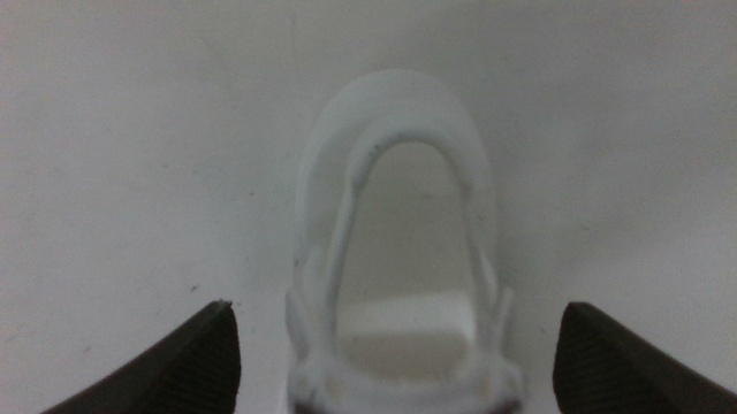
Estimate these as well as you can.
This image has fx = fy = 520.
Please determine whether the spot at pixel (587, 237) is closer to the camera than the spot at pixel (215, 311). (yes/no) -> No
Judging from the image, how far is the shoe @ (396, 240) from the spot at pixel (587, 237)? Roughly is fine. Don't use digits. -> Two inches
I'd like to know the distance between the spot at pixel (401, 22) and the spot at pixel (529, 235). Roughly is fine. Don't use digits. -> Three inches
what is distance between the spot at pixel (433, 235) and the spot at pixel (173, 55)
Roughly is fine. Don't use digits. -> Three inches
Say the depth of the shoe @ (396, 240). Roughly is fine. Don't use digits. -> Six inches
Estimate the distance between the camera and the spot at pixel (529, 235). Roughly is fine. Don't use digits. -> Six inches
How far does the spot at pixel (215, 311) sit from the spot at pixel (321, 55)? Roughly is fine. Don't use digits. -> Three inches
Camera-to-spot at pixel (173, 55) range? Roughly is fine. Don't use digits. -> Five inches
